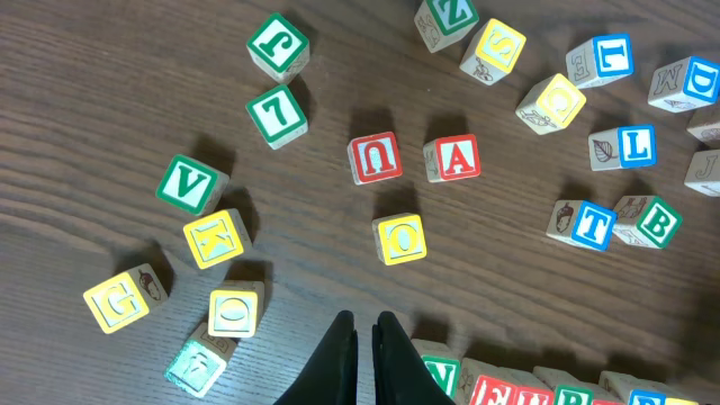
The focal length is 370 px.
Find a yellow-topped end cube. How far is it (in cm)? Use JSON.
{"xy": [239, 297], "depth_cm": 23.4}
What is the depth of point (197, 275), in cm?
26.0
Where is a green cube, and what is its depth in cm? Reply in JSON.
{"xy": [273, 108], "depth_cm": 23.6}
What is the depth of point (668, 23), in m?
0.304
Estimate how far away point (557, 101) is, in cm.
26.0
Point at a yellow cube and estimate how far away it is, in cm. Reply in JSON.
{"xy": [398, 232], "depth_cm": 24.6}
